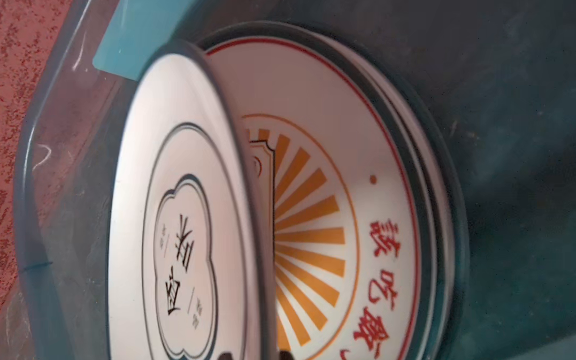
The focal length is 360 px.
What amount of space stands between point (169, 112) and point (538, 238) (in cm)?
14.5

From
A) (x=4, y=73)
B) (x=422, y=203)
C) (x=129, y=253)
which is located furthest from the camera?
(x=4, y=73)

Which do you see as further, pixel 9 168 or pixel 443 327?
pixel 9 168

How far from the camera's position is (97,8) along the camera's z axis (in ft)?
0.55

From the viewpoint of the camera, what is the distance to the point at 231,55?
0.555 feet

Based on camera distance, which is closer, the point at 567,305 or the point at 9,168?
the point at 567,305

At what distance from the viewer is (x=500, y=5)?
14.7cm

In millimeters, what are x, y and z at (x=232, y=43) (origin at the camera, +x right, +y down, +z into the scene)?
(-27, -60, 166)

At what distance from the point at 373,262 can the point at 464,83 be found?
0.08 metres

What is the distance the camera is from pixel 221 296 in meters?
0.13

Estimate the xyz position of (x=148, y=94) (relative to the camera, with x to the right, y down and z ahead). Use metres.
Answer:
(-0.061, -0.035, 0.149)

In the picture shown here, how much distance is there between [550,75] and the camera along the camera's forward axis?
139 millimetres

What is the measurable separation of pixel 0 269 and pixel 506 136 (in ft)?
1.88

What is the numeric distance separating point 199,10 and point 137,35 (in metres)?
0.04

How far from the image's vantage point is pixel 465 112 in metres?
0.15

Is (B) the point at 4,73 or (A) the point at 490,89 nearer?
(A) the point at 490,89

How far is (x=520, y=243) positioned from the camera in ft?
0.48

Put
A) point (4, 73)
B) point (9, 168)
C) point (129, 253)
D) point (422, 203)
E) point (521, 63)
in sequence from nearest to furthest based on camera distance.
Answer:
point (422, 203)
point (521, 63)
point (129, 253)
point (4, 73)
point (9, 168)

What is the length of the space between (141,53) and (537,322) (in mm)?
214

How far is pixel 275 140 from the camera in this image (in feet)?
0.55

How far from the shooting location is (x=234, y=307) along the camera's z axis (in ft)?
0.41

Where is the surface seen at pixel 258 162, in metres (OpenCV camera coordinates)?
(-0.015, -0.008, 0.174)

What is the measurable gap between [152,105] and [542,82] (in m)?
0.15
